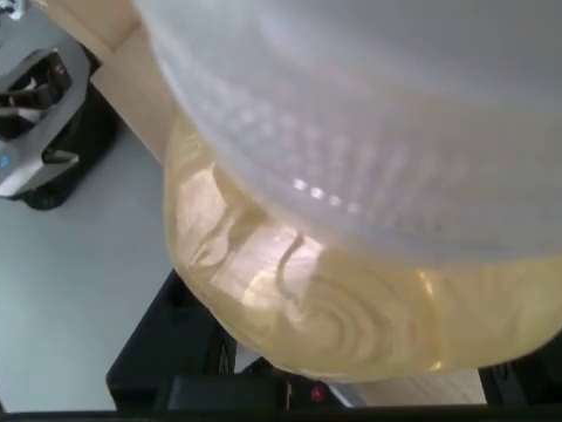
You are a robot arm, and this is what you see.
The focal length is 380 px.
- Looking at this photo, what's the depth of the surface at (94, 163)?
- ~152.3 cm
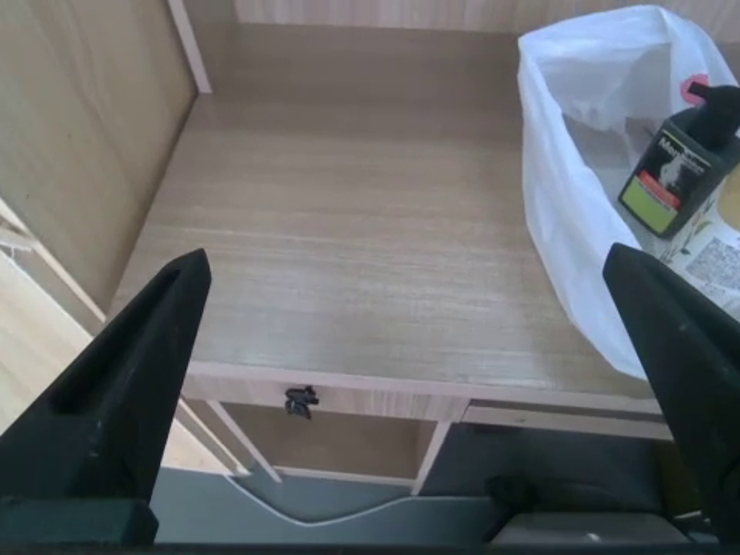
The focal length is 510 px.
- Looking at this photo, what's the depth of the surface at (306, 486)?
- ~98.4 cm
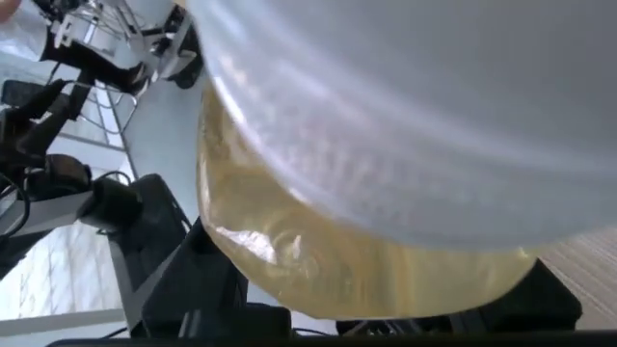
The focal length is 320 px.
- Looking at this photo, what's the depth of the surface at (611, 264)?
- ~25.5 cm
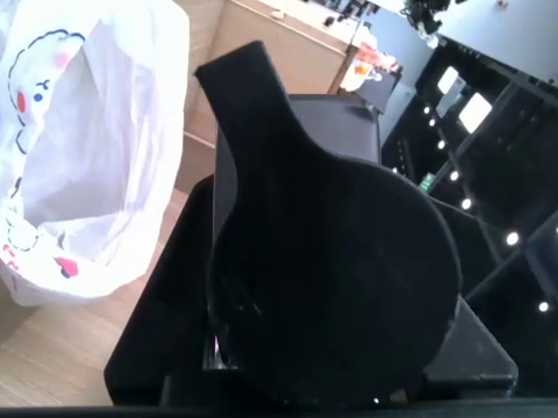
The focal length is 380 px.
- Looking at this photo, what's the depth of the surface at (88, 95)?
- ~39.8 cm
